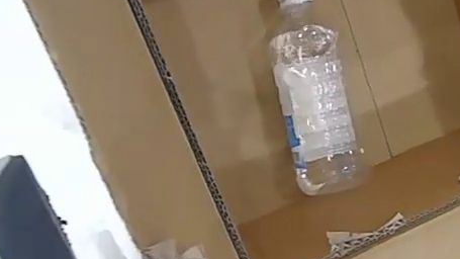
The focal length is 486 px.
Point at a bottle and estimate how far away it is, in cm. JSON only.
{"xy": [315, 110], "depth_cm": 41.1}
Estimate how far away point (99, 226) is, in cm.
43.0
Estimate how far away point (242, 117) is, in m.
0.445
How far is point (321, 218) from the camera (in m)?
0.394
